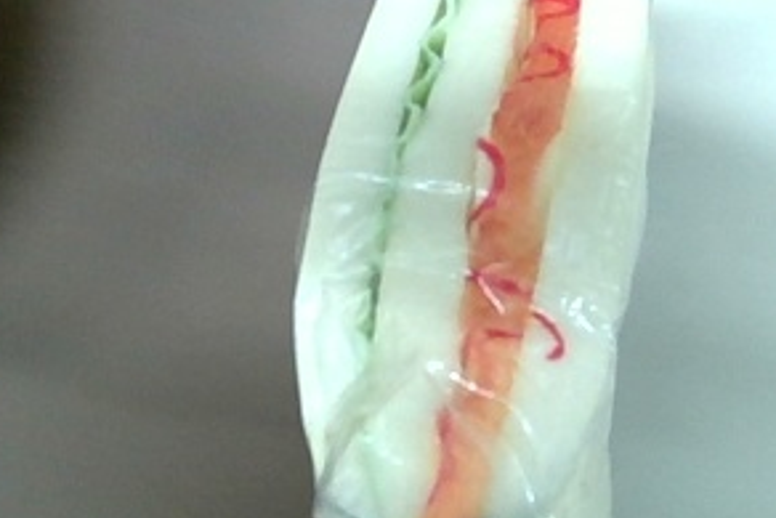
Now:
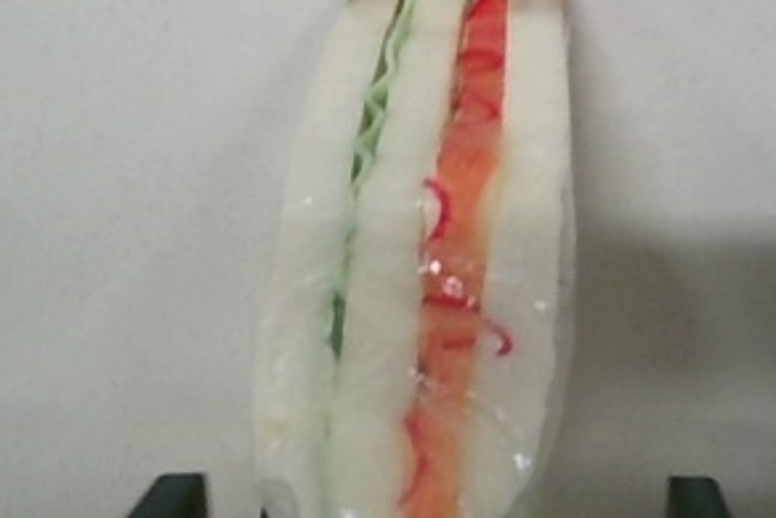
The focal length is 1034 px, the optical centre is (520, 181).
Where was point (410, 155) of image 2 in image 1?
moved
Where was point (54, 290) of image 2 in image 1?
[724, 386]
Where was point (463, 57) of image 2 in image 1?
moved
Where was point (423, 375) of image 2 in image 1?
moved
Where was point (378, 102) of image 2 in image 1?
moved
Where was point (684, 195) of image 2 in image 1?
out of view
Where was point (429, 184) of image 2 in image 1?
moved
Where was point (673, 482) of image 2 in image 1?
on the gripper
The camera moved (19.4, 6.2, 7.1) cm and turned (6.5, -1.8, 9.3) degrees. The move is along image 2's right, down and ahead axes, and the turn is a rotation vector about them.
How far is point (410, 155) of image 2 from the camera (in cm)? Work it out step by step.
In image 1: it moved, so can't triangulate
Depth by eye ≈ 17.5 cm
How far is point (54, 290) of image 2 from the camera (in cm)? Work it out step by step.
In image 1: (724, 386)
Lens distortion: small
Without the rotation = (724, 386) rotated by (-6.5, 1.8, -9.3) degrees = (805, 473)
Parallax in x = 805 - 54 = 751 px
Pixels from centre = 805 - 520 = 285 px
Depth = (focal length × move right - pixels from centre × move ahead) / parallax = (1034 × 19.4 - 285 × 7.1) / 751 = (20059.6 - 2023.5) / 751 = 18036.1 / 751 = 24.0 cm
